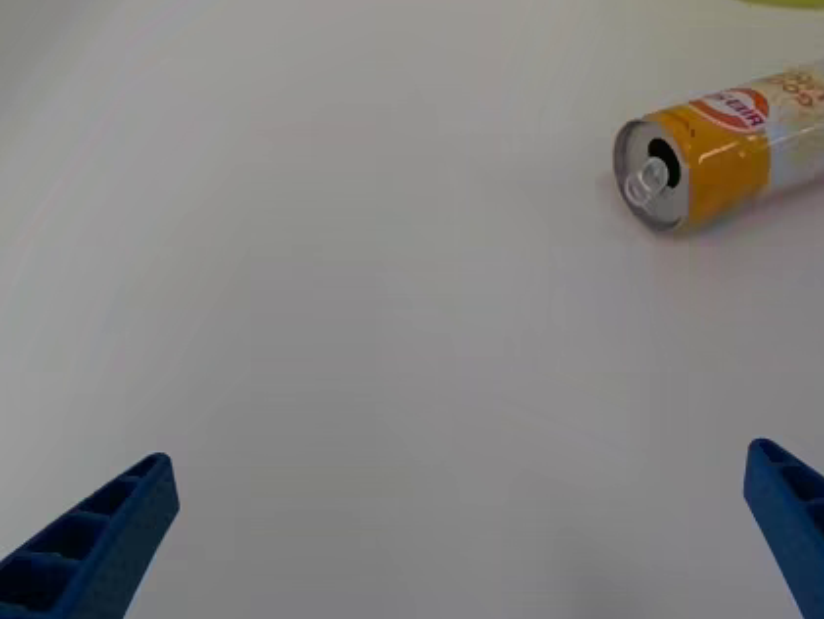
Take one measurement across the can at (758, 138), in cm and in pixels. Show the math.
Actual span ≈ 4.9 cm
Edges: (741, 87), (776, 191)
Apparent span = √((776 - 741)² + (191 - 87)²) = 110 px
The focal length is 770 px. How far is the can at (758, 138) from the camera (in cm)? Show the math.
Distance = focal length × actual span / apparent span = 770 × 4.9 / 110 = 34.3 cm
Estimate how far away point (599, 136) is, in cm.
40.6
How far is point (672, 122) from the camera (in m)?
0.32
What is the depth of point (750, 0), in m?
0.53
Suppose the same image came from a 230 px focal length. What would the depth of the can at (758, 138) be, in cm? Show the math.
Distance = focal length × actual span / apparent span = 230 × 4.9 / 110 = 10.2 cm
